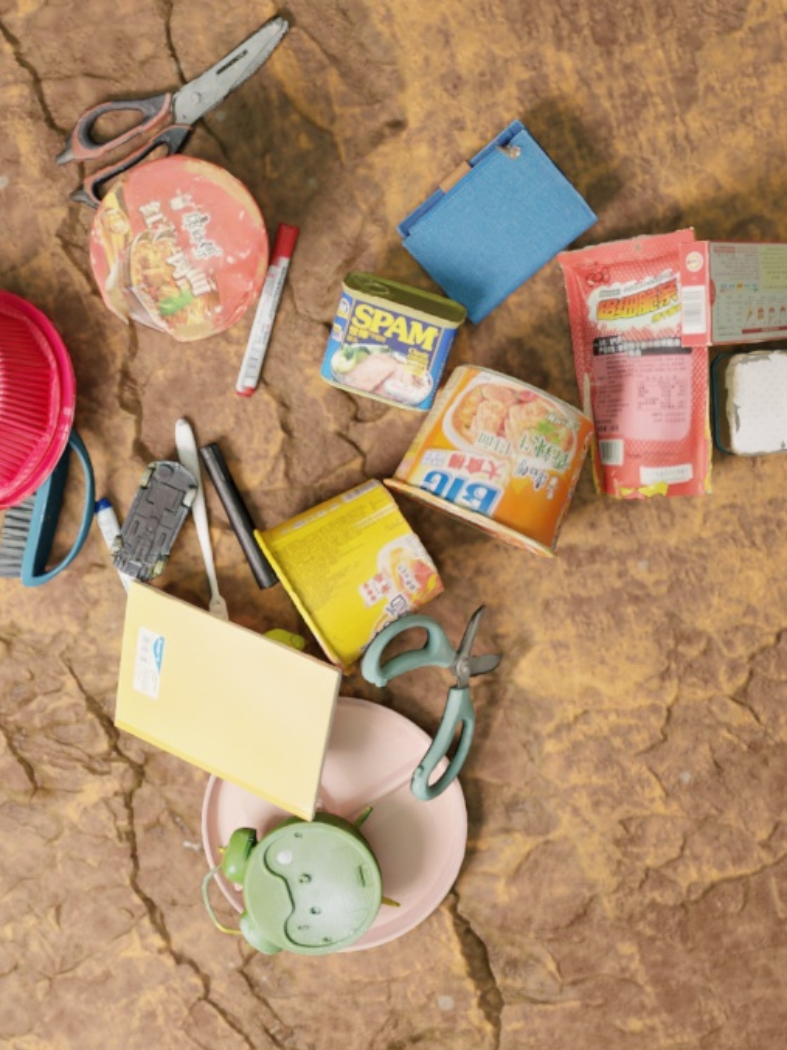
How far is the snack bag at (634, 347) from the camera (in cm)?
113.9
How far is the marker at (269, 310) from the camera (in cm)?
118.0
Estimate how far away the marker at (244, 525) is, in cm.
120.5
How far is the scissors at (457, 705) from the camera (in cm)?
116.4
